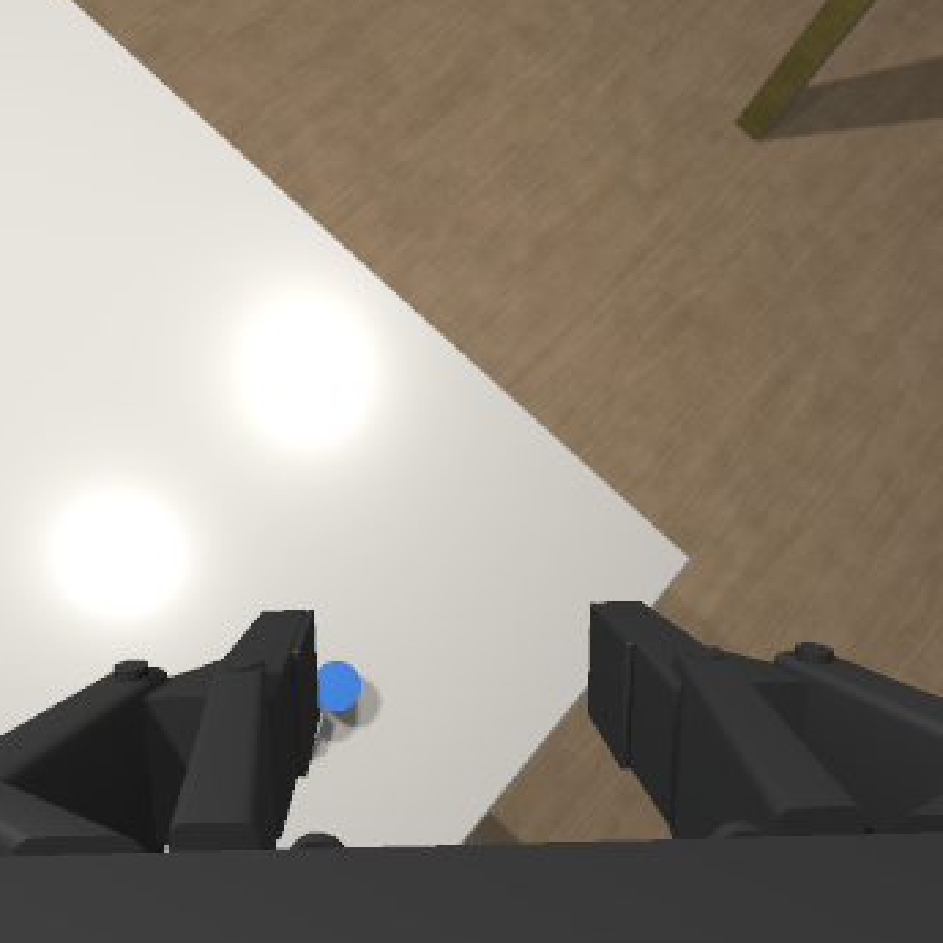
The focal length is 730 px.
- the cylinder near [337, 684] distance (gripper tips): 293 mm
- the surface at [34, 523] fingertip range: 388 mm
